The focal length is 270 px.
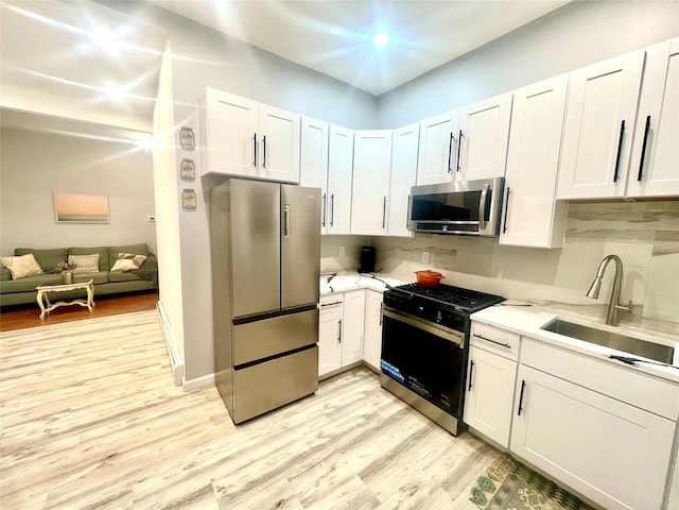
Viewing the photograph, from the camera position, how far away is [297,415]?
85.5 inches

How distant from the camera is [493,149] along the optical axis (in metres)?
2.02

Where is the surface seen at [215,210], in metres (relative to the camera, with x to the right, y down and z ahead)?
(-1.01, -0.36, 2.21)

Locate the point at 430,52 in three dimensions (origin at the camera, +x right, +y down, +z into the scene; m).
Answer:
(0.84, -1.88, 2.50)

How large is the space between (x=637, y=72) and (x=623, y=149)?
0.39m

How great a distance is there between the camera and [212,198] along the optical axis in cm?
228

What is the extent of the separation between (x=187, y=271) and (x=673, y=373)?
9.90 ft

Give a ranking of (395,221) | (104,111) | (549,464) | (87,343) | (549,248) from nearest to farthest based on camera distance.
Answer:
(549,464) < (549,248) < (395,221) < (87,343) < (104,111)

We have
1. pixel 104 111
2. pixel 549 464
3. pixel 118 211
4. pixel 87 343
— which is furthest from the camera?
pixel 118 211

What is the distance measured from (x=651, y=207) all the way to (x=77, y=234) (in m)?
8.12

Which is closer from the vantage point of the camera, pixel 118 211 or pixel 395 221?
pixel 395 221

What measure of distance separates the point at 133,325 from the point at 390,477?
403cm

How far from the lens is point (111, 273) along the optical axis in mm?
5195

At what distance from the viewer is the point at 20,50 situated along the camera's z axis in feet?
8.54

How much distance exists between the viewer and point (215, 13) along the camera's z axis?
6.93 feet

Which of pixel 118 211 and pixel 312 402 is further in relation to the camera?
pixel 118 211

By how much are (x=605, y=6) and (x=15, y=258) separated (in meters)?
7.97

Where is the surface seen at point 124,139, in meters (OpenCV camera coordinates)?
(-4.14, -2.22, 5.19)

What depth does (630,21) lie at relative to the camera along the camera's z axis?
66.5 inches

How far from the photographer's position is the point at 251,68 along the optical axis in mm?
2533

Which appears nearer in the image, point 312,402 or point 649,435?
point 649,435

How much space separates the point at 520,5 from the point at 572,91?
845mm

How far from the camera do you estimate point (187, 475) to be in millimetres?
1638
